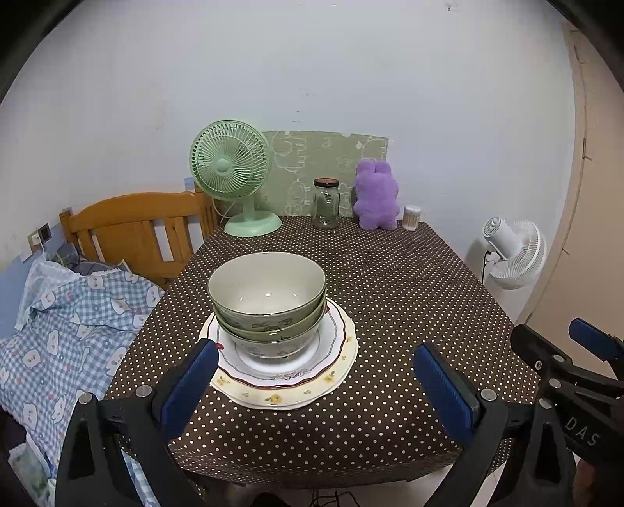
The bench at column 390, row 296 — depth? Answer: approximately 16.9 in
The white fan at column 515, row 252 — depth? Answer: approximately 24.8 in
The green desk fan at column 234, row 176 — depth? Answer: approximately 20.1 in
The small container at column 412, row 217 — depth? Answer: approximately 26.8 in
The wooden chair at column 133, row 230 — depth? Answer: approximately 29.6 in
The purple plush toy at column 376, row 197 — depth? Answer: approximately 25.7 in
